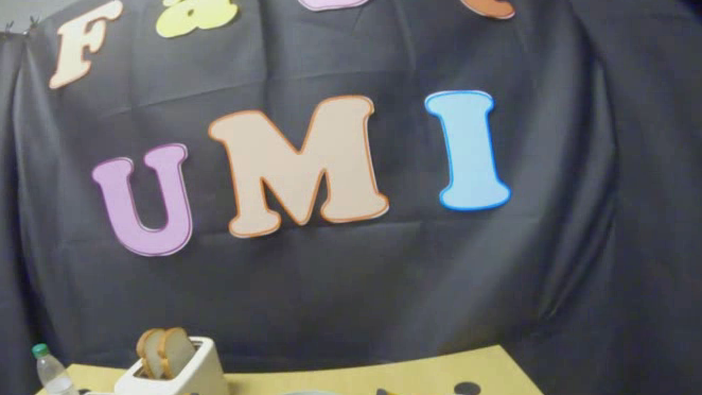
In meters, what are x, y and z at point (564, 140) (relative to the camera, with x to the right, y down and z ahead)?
(0.516, -0.183, 0.711)

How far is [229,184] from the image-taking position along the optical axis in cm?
73.1

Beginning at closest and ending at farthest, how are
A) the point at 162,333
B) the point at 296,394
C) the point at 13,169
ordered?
1. the point at 162,333
2. the point at 296,394
3. the point at 13,169

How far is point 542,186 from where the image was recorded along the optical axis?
2.357 ft

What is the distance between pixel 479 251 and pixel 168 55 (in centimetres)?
90.9

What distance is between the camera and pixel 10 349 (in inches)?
21.04

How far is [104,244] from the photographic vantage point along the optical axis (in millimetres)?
718

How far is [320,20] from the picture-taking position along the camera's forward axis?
73.5cm

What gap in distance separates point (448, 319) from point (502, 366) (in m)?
0.182

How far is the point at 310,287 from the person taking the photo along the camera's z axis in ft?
2.428

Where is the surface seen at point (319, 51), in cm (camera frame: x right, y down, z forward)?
(-5.4, -38.9, 73.4)

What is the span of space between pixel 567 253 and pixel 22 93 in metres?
1.624

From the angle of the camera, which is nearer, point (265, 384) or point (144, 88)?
point (265, 384)

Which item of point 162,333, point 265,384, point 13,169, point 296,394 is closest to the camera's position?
point 162,333

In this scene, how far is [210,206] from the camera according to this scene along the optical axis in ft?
2.395

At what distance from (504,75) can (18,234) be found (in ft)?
4.602

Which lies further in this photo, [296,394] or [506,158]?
[506,158]

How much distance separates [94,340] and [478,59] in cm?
132.8

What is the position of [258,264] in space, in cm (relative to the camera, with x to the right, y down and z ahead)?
(-20.5, 16.9, 73.7)

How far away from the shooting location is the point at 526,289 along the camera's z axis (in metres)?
0.717

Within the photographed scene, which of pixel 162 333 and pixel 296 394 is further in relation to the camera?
pixel 296 394

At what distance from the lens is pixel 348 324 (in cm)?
74.1

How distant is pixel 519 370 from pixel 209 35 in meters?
1.112
